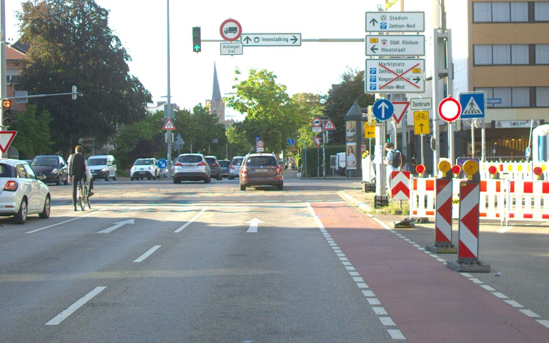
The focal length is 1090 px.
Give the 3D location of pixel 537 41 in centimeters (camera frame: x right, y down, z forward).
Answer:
(1734, -850, 7217)

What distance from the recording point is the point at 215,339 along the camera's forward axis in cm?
920

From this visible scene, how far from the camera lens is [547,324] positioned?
1027 centimetres

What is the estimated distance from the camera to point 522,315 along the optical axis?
10.7 m

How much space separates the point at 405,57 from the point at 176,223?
12794mm

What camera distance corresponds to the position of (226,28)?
34.8 m

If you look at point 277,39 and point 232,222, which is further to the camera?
point 277,39

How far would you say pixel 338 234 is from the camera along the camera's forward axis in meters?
21.8

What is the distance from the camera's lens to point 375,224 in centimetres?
2501

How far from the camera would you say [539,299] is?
11976 millimetres

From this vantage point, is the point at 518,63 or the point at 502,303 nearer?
the point at 502,303

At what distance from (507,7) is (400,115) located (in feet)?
147

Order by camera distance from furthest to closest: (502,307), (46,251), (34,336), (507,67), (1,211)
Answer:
(507,67), (1,211), (46,251), (502,307), (34,336)

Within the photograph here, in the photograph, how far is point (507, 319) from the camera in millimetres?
10455

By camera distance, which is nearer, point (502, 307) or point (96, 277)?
point (502, 307)

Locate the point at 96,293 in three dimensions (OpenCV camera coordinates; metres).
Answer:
(-2.01, 1.36, 12.32)

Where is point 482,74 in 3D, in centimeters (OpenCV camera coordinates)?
(1373, -636, 7199)

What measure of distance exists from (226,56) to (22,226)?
12.8 metres

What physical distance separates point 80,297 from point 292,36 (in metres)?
24.2

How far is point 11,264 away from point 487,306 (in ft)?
24.1

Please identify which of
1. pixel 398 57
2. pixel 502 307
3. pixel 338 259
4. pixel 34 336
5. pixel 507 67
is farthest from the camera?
pixel 507 67

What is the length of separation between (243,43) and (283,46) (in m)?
1.29

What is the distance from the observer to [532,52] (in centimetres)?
7219
